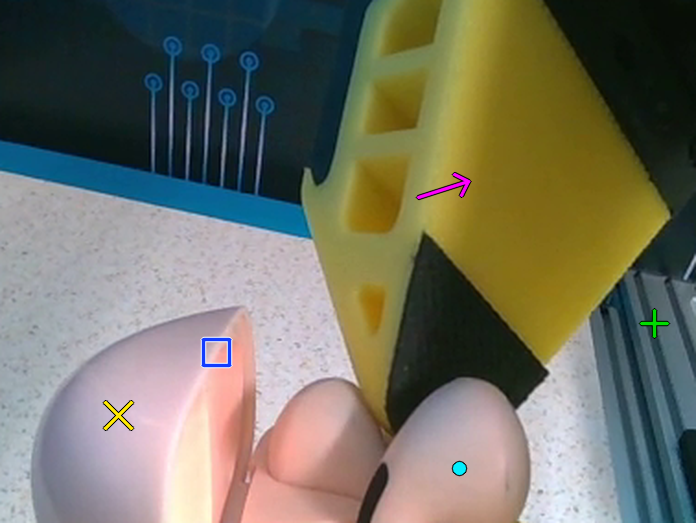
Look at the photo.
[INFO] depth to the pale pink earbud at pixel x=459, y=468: 6 cm
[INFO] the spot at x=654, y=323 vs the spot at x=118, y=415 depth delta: 58 cm
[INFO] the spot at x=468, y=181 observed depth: 8 cm
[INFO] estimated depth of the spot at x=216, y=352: 7 cm
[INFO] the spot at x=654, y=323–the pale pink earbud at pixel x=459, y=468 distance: 63 cm
